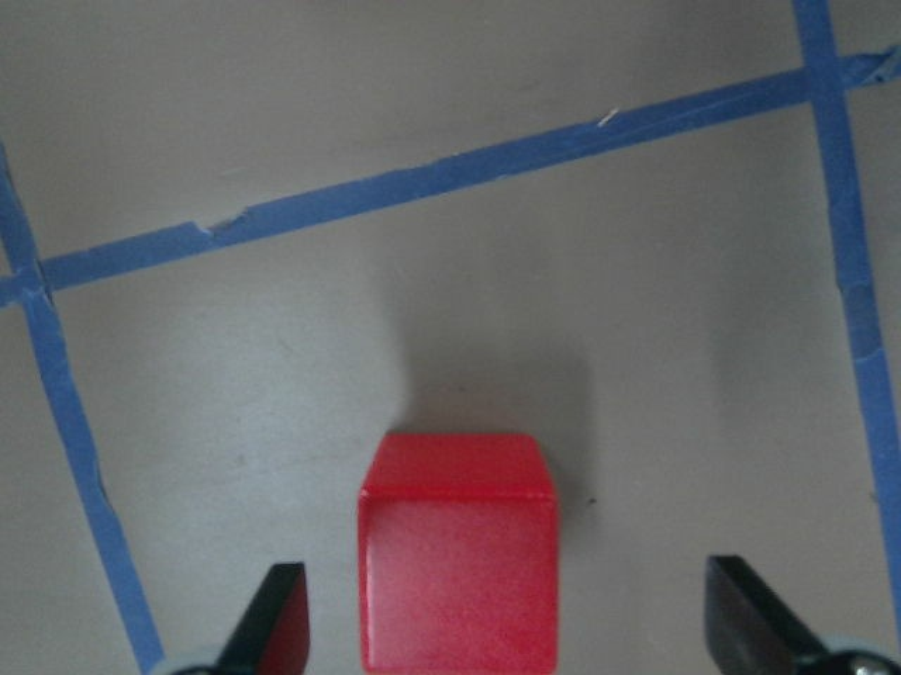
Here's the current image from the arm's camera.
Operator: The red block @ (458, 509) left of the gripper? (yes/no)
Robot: Yes.
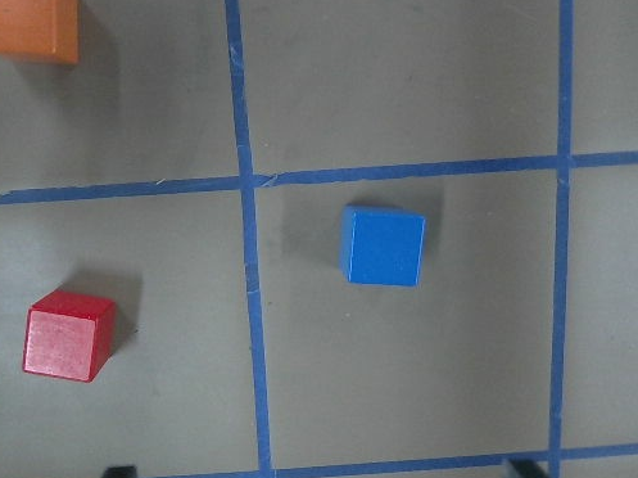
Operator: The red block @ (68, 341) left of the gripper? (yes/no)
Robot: Yes.
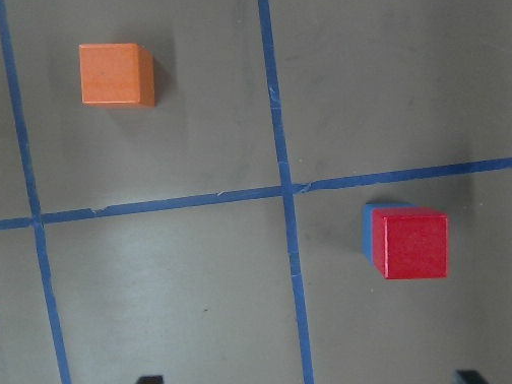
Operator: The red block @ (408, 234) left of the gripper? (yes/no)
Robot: No.
